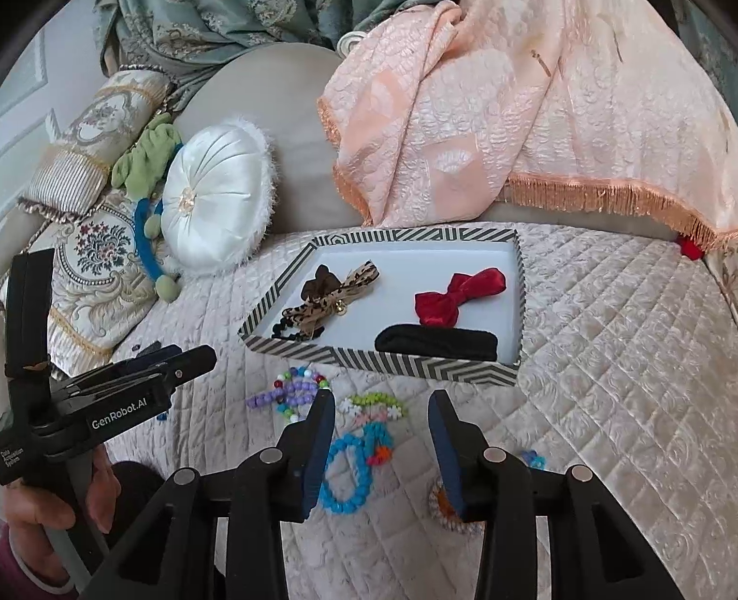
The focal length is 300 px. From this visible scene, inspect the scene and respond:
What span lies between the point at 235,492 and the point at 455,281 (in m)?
0.332

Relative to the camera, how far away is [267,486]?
0.203 ft

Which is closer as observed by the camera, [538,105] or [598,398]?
[598,398]

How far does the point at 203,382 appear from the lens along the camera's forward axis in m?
0.358

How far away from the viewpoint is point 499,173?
39.3cm

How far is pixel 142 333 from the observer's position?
1.806 feet

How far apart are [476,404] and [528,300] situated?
152 mm

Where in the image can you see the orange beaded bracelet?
[441, 505]

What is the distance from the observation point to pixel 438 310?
314mm

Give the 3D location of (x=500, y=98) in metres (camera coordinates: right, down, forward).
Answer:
(0.194, -0.309, 0.344)

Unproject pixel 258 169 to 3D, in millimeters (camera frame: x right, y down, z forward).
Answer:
(-229, -274, 547)

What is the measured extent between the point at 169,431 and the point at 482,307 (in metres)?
0.424

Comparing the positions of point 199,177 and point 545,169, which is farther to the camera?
point 199,177

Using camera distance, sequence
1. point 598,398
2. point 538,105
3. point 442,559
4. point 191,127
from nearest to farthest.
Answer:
point 442,559
point 598,398
point 538,105
point 191,127

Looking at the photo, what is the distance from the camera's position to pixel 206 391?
0.343 meters

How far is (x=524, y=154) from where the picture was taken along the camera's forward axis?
36.6cm

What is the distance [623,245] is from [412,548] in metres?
0.488

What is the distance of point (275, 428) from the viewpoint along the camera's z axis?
0.891 ft
